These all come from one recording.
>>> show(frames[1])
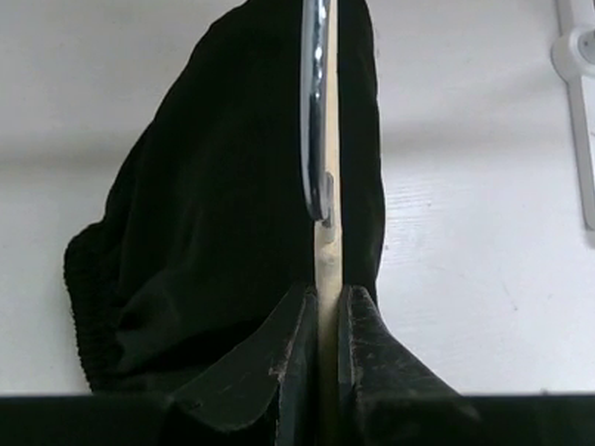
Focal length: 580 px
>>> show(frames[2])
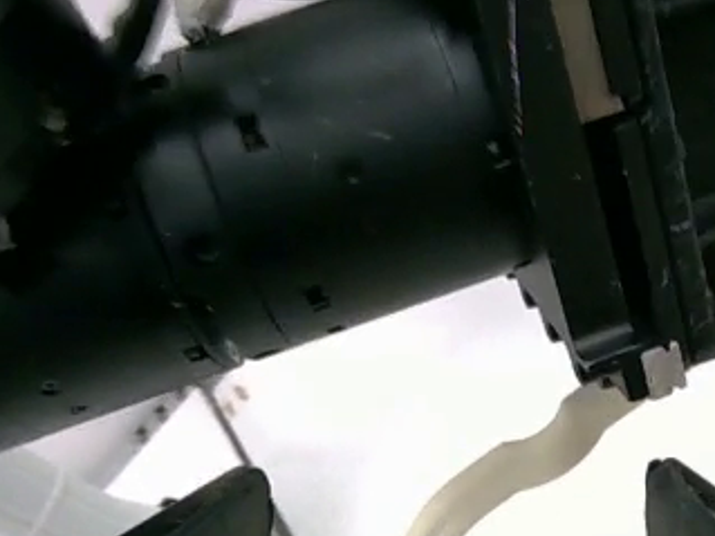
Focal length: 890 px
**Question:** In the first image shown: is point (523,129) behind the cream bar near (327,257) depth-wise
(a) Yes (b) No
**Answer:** a

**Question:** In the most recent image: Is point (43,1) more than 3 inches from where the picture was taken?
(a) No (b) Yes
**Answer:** b

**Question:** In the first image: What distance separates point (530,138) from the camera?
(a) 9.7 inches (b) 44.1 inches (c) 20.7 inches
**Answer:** c

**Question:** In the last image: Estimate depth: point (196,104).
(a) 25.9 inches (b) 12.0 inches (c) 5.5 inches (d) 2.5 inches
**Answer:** c

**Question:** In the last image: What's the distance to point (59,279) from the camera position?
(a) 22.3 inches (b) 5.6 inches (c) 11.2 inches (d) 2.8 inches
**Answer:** b

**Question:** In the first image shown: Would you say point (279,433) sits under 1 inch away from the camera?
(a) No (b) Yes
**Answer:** a

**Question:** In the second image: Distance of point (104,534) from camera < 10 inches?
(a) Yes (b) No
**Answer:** b

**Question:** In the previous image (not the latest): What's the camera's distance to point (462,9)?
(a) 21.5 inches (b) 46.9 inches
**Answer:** a

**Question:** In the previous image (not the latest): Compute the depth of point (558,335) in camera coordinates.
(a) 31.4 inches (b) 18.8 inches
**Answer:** b

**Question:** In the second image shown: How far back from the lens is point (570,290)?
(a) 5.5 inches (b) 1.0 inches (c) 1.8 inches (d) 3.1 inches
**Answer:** a

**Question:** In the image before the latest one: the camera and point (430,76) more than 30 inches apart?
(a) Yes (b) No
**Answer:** b

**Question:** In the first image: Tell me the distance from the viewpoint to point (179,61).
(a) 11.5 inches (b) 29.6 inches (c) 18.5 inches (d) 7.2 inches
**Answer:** c

